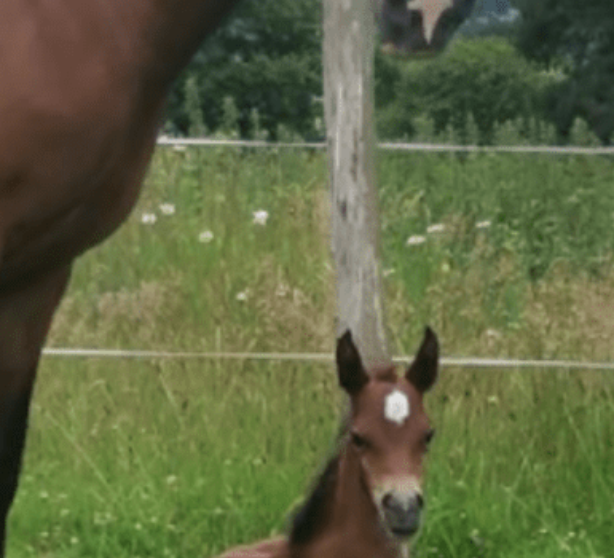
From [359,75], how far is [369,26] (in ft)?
0.53

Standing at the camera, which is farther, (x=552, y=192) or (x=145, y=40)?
(x=552, y=192)

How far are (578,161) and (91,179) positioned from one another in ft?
20.5

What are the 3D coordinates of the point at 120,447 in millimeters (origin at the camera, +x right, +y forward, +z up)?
(-638, 7762, -575)

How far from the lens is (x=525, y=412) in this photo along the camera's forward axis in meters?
7.68

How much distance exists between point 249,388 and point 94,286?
4.07 feet

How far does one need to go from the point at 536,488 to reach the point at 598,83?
154 feet

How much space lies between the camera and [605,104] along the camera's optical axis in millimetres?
51913

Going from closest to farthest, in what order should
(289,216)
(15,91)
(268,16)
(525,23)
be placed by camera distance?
(15,91)
(289,216)
(268,16)
(525,23)

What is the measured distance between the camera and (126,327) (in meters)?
8.49

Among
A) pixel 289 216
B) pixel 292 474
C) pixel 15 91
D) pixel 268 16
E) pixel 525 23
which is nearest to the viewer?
pixel 15 91

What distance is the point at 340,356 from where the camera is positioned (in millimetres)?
5384

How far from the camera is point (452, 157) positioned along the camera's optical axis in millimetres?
10147

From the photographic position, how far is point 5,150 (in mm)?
4655

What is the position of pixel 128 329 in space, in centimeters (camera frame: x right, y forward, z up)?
(-67, 847, -19)

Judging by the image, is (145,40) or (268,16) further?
(268,16)

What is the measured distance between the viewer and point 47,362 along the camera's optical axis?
321 inches

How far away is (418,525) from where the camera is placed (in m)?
5.14

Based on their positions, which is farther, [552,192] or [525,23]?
[525,23]

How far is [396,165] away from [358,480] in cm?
560

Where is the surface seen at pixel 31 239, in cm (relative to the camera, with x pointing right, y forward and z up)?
(-58, 481, 8)

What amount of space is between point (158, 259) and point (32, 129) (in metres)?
4.10

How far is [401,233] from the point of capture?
9.27 meters
